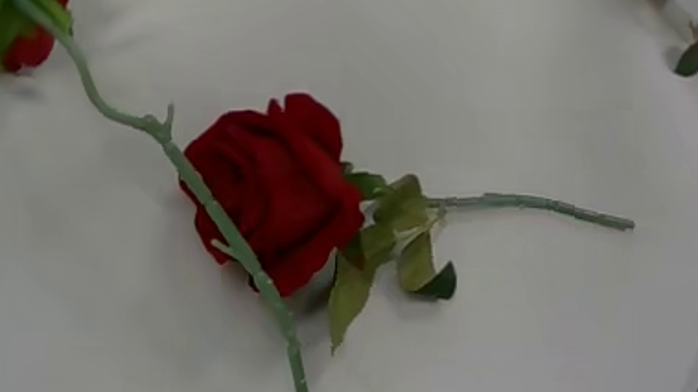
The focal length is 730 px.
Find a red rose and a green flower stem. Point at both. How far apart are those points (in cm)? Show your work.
Red rose: pixel (290, 190), depth ≈ 30.7 cm
Green flower stem: pixel (234, 243), depth ≈ 29.4 cm
Gap across the image ≈ 3.0 cm
Depth gap = 30.7 − 29.4 = 1.3 cm
Distance = √(gap across the image² + depth gap²) = √(3.0² + 1.3²) = 3.3 cm
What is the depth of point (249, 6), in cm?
42.0
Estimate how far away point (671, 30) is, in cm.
62.6
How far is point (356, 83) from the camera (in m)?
0.430
